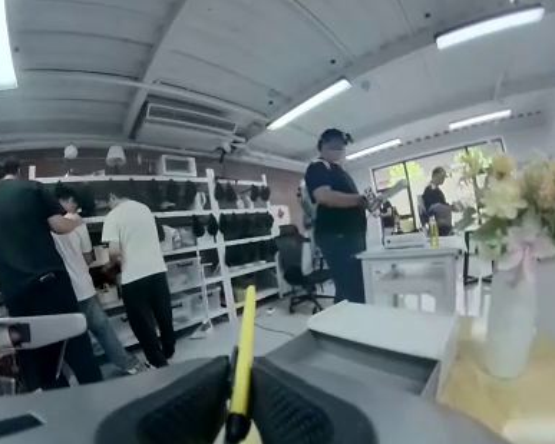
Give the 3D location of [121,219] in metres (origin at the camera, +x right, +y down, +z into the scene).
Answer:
(-1.224, -0.048, 1.447)

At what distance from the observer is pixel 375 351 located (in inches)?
12.47

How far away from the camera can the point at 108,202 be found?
182.3 cm

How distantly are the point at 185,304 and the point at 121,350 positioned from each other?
35.71 inches

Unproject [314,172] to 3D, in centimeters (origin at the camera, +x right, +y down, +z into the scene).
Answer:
(28.8, -38.1, 167.5)

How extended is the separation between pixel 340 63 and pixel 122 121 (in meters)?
2.952

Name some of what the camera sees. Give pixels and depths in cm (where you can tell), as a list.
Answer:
- box [386, 340]: 30.8 cm
- knife [240, 357]

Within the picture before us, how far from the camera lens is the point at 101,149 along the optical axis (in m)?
2.315

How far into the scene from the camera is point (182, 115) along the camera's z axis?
249.9 cm

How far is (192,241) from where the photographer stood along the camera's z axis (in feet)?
7.967

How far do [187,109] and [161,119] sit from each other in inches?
13.76

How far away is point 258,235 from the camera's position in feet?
10.659

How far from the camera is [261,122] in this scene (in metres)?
3.392

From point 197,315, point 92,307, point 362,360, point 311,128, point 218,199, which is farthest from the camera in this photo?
point 311,128

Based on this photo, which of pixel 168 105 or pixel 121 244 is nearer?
pixel 121 244

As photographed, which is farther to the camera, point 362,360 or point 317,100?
point 317,100

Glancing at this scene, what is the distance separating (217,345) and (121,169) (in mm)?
2245

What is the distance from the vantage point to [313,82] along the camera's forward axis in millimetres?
2747
